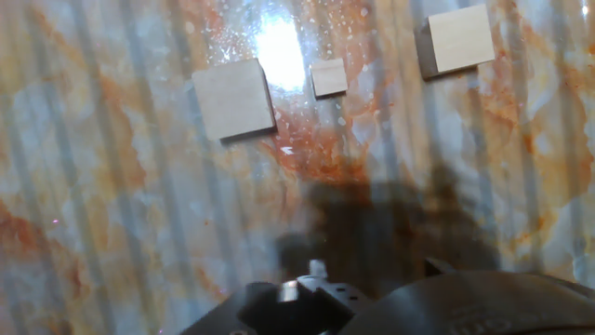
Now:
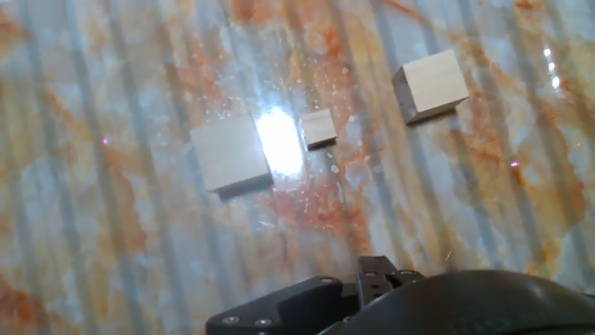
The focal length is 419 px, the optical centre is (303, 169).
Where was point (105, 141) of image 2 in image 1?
[101, 71]
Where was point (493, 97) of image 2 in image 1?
[518, 57]
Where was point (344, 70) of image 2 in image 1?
[363, 11]
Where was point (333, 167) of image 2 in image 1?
[340, 119]
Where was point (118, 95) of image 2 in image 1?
[114, 20]
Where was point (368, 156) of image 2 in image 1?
[378, 111]
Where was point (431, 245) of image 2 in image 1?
[430, 205]
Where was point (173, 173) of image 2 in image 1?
[173, 111]
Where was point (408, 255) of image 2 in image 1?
[406, 213]
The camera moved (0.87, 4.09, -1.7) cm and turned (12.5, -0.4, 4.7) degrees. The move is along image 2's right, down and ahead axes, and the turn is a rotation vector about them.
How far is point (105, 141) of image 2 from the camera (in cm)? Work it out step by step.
In image 1: (101, 71)
Lens distortion: small
Without the rotation = (101, 71) rotated by (-12.5, 0.4, -4.7) degrees = (106, 180)
Parallax in y = 180 - 141 = 39 px
Pixels from centre = 180 - 169 = 11 px
Depth = (focal length * move down - pixels from centre * move ahead) / parallax = (419 * 4.09 - 11 * (-1.7)) / 39 = (1713.71 - (-18.7)) / 39 = 1732.41 / 39 = 44.4 cm
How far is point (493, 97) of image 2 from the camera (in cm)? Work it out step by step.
In image 1: (518, 57)
Lens distortion: small
Without the rotation = (518, 57) rotated by (-12.5, 0.4, -4.7) degrees = (508, 134)
Parallax in y = 134 - 97 = 37 px
Pixels from centre = 134 - 169 = -35 px
Depth = (focal length * move down - pixels from centre * move ahead) / parallax = (419 * 4.09 - (-35) * (-1.7)) / 37 = (1713.71 - 59.5) / 37 = 1654.21 / 37 = 44.7 cm
